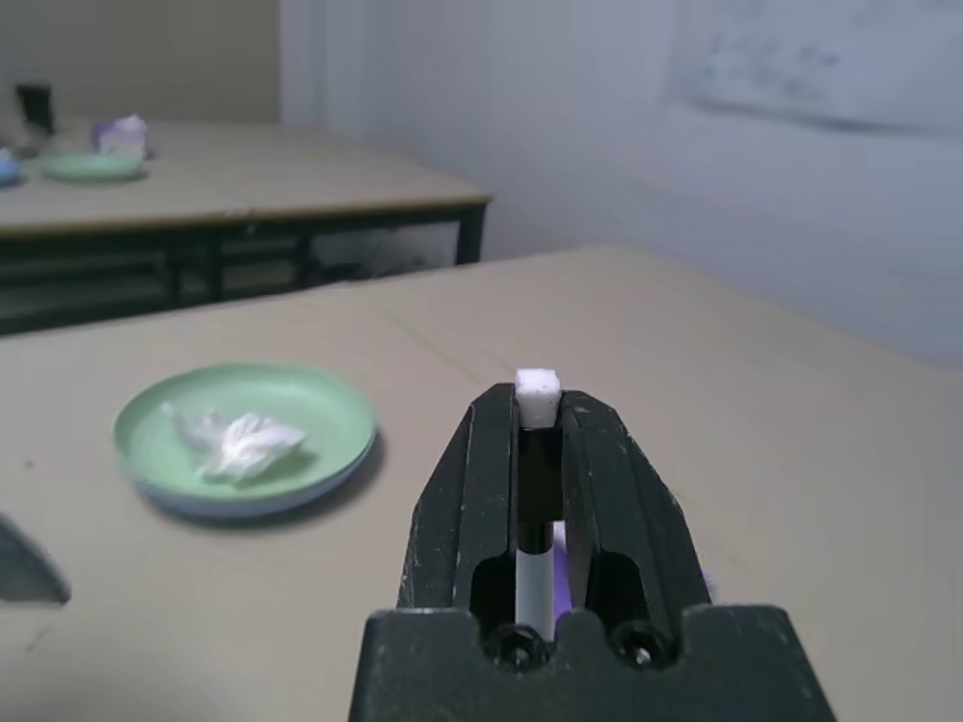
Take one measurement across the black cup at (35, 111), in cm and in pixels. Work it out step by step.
Actual size ~ 9.2 cm
Edges: (33, 84), (37, 127)
Apparent size = sqrt((37 - 33)**2 + (127 - 84)**2) = 43 px
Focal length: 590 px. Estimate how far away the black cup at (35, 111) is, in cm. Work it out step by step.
Depth = focal length * actual size / apparent size = 590 * 9.2 / 43 = 126.2 cm
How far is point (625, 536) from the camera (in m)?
0.079
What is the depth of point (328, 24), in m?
2.306
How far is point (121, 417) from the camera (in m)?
0.425
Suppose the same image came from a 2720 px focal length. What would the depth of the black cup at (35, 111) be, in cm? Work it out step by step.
Depth = focal length * actual size / apparent size = 2720 * 9.2 / 43 = 582.0 cm
